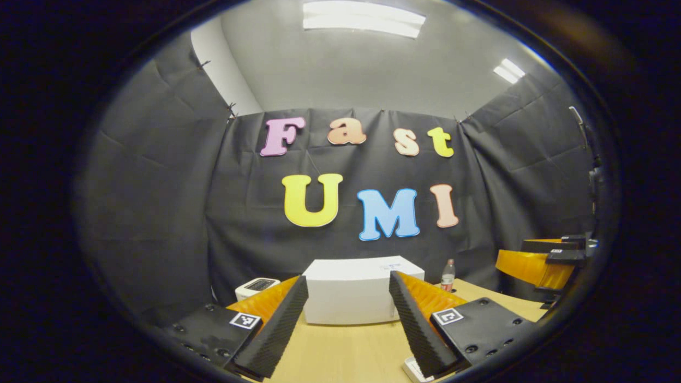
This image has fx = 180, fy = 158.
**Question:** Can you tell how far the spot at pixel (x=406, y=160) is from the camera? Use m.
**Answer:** Estimated at 1.073 m.

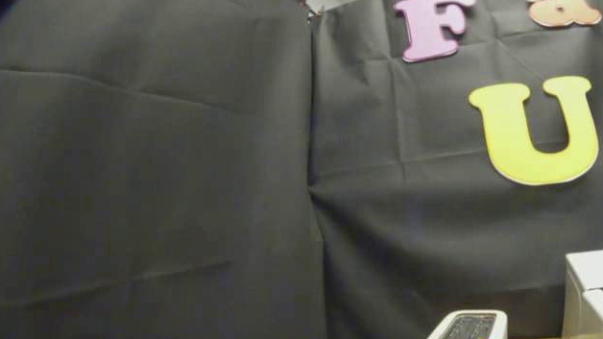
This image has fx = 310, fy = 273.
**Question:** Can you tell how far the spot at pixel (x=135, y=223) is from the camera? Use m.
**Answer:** Estimated at 0.512 m.

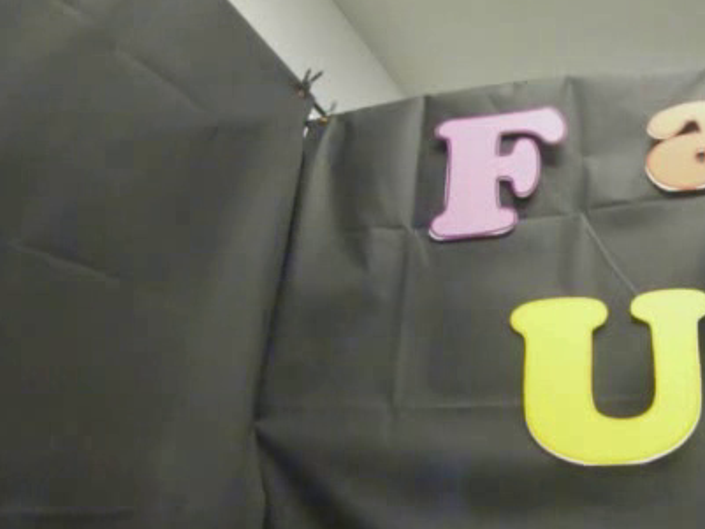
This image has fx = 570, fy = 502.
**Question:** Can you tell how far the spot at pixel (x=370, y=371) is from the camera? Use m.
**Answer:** Estimated at 1.024 m.

